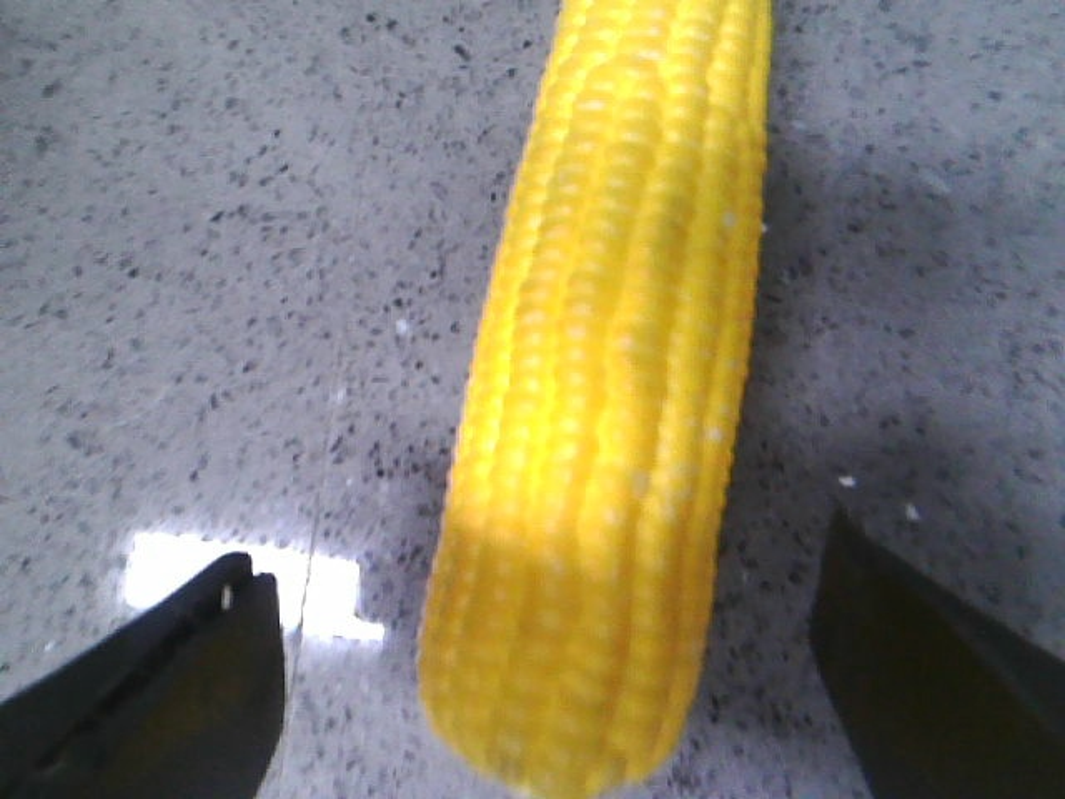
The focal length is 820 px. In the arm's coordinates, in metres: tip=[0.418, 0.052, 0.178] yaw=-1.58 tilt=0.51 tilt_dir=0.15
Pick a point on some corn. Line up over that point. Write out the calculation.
Corn: at (616, 418)
Where the gripper would land: (554, 595)
Offset right in the picture ≈ 0.011 m
Offset up in the picture ≈ 0.027 m
Picture right, in the arm's axes = (cos(yaw), sin(yaw)) = (cos(-1.58), sin(-1.58)) = (-0.009, -1.000)
Picture up, in the arm's axes = (-sin(yaw), cos(yaw)) = (1.000, -0.009)
Move = offset right × picture right + offset up × picture up = 0.011 × (-0.009, -1.000) + 0.027 × (1.000, -0.009) = (0.027, -0.011) m
Target = tip + move = (0.418, 0.052) + (0.027, -0.011) = (0.445, 0.041) m
Distance to move = √(0.027² + (-0.011)²) = 0.029 m
Already lined up (within 0.02 m)? 0.029 ≥ 0.02, so no
